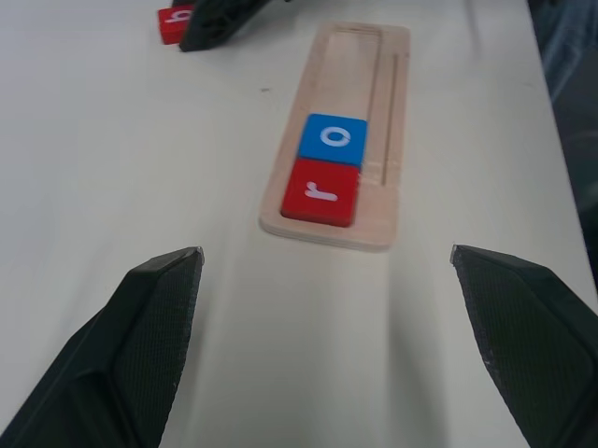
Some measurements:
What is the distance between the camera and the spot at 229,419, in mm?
118 millimetres

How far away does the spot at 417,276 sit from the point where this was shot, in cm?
14.4 centimetres

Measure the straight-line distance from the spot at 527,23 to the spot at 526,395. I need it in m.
0.259 metres

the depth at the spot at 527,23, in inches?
9.4 inches

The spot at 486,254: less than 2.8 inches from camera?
no

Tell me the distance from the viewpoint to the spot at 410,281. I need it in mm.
143 millimetres

